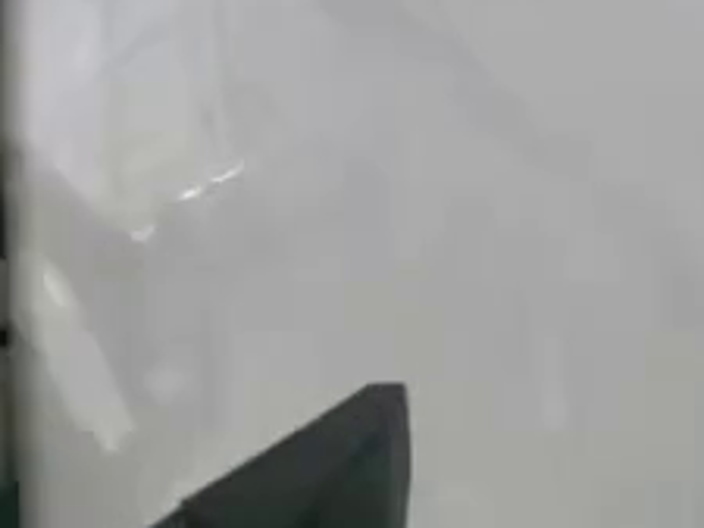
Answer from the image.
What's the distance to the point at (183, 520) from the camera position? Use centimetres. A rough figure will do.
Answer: 7 centimetres
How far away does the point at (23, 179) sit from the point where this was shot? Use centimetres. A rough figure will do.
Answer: 36 centimetres
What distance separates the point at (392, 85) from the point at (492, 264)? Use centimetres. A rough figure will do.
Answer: 6 centimetres
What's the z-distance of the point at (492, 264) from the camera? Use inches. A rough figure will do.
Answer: 9 inches
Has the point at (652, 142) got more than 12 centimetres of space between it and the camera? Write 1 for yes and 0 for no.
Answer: 1
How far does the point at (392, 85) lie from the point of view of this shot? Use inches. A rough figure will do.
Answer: 10 inches
